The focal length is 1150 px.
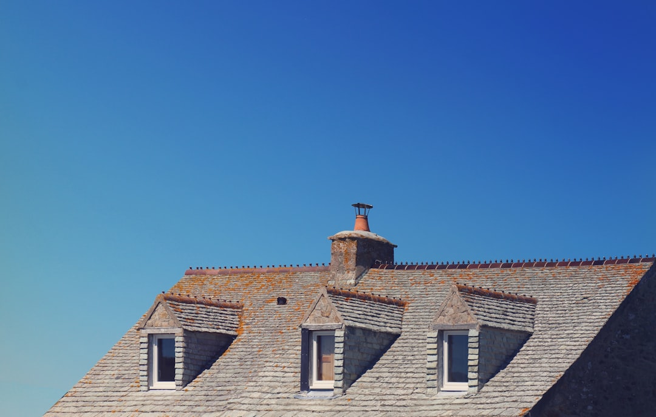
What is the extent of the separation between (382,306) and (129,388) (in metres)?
7.77

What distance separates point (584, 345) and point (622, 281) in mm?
3368

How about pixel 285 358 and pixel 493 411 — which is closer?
pixel 493 411

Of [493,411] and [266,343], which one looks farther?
[266,343]

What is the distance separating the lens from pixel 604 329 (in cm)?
2883

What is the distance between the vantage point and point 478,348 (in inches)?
1114

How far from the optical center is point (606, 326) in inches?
1139

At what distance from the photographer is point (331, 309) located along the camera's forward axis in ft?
99.3

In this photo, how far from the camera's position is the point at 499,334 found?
29.1 m

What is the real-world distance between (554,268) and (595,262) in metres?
1.19

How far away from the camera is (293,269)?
37688mm

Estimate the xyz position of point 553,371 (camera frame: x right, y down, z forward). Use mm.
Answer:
(5384, 3877, 27516)

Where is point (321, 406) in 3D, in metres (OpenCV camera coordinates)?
(-0.16, 5.02, 29.27)

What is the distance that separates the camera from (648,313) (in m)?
30.2

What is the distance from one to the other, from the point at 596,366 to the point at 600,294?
2.80 m

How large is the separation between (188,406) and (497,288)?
932cm

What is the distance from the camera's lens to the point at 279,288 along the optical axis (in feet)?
120

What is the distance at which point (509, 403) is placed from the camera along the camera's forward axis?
2677cm

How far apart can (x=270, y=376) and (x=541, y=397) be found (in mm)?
7987

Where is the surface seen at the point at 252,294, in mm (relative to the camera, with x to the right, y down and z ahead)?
(-2397, 2725, 36562)

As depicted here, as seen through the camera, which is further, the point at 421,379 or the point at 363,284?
the point at 363,284
